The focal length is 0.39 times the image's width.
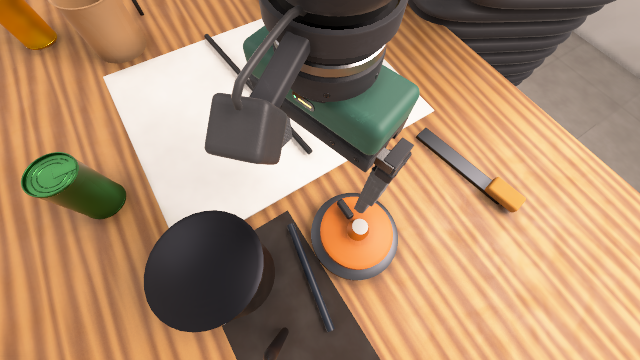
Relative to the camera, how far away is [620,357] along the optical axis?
0.33 m

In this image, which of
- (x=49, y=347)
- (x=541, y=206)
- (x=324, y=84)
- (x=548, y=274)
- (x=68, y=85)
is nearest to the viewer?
(x=324, y=84)

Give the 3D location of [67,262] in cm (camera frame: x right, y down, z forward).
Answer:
(-32.5, 10.6, 33.9)

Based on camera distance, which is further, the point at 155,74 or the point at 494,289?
the point at 155,74

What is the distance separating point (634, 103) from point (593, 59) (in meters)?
0.36

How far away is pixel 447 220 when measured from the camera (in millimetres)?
386

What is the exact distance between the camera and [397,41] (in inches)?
21.00

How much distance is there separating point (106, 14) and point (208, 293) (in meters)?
0.46

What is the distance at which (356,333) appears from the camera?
321 mm

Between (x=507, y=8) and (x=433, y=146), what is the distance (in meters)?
0.34

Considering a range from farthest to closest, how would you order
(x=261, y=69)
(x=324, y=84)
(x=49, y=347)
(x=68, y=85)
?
(x=68, y=85) > (x=49, y=347) > (x=261, y=69) > (x=324, y=84)

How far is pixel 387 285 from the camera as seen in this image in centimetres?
34.6

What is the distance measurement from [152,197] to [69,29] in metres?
0.41

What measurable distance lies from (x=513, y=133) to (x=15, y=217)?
2.513 ft

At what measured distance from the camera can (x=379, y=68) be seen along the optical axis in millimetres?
146

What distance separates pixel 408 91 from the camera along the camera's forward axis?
0.504 feet

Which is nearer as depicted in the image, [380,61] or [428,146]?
[380,61]

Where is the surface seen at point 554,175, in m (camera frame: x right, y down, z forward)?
(0.378, -0.007, 0.425)

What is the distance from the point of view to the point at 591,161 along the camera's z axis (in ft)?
1.44

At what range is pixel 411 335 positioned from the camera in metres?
0.32

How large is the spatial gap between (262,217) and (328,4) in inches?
12.33

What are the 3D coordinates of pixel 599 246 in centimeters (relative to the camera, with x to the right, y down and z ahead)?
(40.4, 9.6, 38.1)

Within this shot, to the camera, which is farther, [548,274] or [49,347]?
[548,274]
